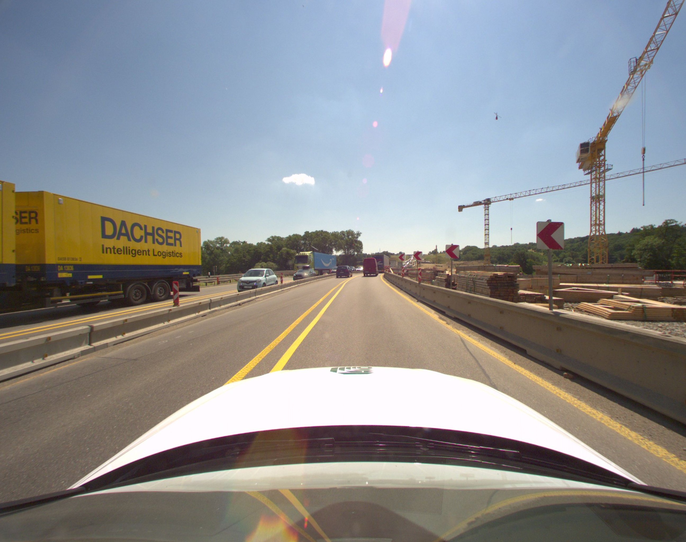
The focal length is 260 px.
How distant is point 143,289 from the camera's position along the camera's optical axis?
1151cm

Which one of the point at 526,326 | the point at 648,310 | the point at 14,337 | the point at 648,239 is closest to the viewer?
the point at 526,326

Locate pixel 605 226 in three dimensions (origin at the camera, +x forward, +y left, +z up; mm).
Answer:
(49605, -49842, 8261)

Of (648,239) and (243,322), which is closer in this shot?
(243,322)

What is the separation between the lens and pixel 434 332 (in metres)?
6.30

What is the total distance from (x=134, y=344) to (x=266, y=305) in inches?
222

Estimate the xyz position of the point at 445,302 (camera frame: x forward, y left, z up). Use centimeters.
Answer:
(893, -339, -115)

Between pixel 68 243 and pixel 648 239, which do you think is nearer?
pixel 68 243

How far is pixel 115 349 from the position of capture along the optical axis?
4.97 metres

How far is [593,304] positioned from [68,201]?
20653 mm

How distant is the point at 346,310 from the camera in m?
9.51

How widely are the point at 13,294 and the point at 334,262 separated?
46867mm

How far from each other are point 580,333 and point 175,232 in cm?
1593

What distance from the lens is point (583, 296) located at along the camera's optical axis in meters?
14.2

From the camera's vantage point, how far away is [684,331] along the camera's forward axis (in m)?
7.51

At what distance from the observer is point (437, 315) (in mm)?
8472

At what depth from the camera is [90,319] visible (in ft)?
27.5

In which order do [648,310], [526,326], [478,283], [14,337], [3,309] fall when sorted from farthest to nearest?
[478,283]
[648,310]
[3,309]
[14,337]
[526,326]

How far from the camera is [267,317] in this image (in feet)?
26.4

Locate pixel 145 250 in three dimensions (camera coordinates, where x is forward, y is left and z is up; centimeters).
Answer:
(1154, 908, 84)

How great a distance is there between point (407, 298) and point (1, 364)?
39.4 ft

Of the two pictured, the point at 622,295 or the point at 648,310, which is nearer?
the point at 648,310

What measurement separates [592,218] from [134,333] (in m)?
71.3
